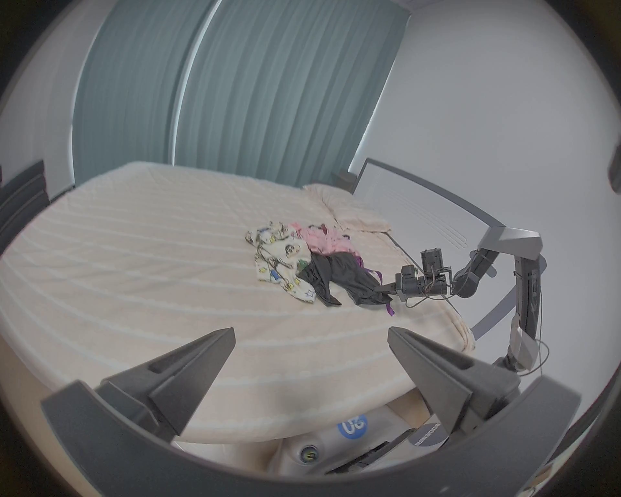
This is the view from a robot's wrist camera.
**Say which is nearer to the lens: the spot at pixel 369,220 or the spot at pixel 358,200. Use a full sentence.**
Looking at the spot at pixel 369,220 and the spot at pixel 358,200, the camera sits closer to the spot at pixel 369,220.

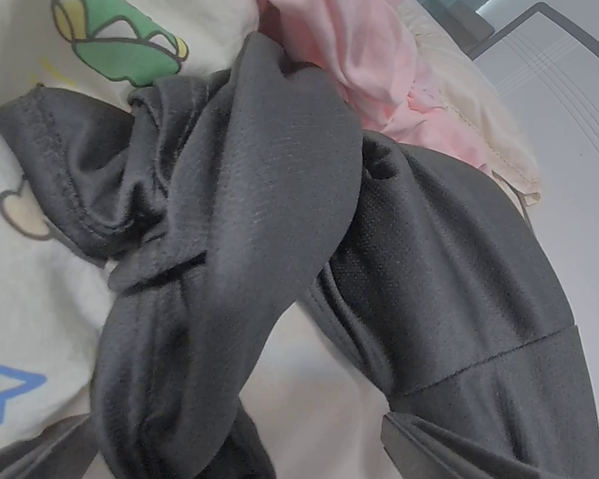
**Say which is nearer to the lens: the spot at pixel 14,179 or the spot at pixel 150,89. Use a full sentence.**
Looking at the spot at pixel 14,179 and the spot at pixel 150,89, the camera sits closer to the spot at pixel 14,179.

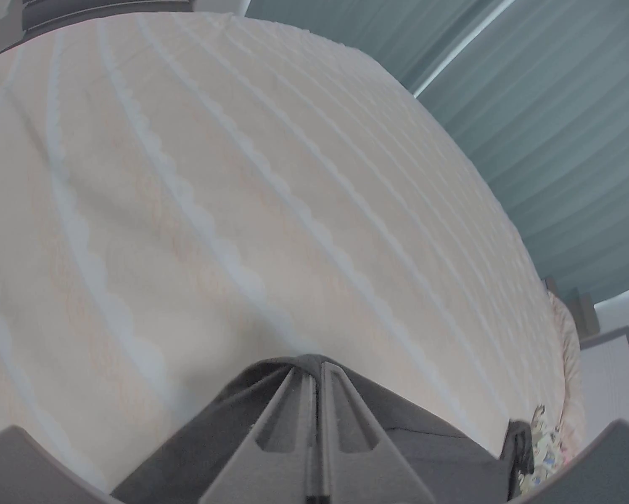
**Say which is nearer to the lens: the spot at pixel 318,279 or the spot at pixel 464,122. Use a full sentence.**
Looking at the spot at pixel 318,279 and the spot at pixel 464,122, the camera sits closer to the spot at pixel 318,279.

